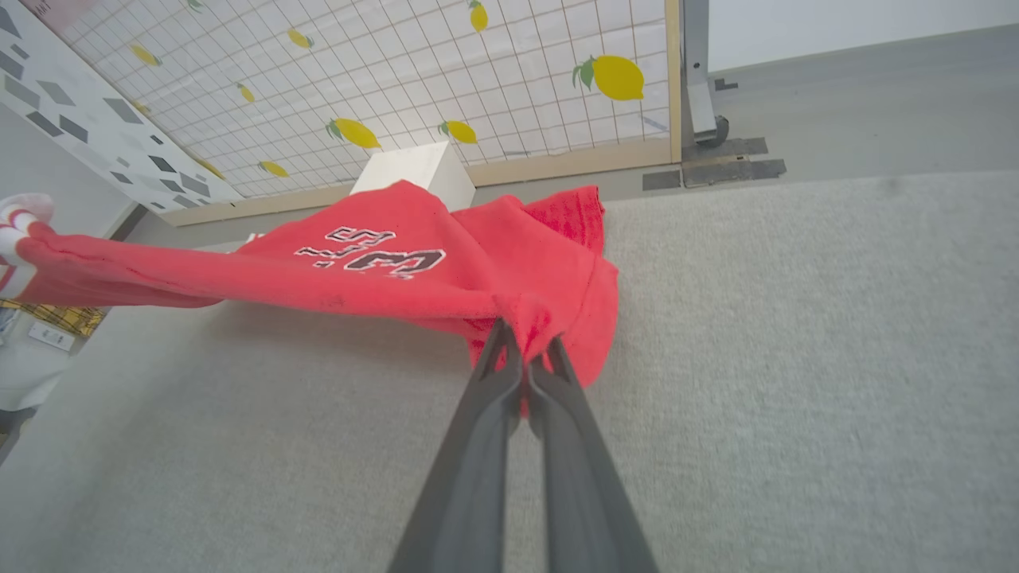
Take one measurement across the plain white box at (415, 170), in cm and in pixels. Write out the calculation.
Physical size ≈ 24.8 cm
Edges: (368, 162), (469, 180)
Apparent size = sqrt((469 - 368)^2 + (180 - 162)^2) = 103 px
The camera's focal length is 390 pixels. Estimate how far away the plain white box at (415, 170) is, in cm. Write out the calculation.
Distance = focal length * physical size / apparent size = 390 * 24.8 / 103 = 93.9 cm
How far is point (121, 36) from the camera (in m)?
0.794
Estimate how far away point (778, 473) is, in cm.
17.4
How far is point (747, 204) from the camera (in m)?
0.281
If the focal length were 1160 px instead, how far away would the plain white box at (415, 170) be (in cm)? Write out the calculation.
Distance = focal length * physical size / apparent size = 1160 * 24.8 / 103 = 279.3 cm
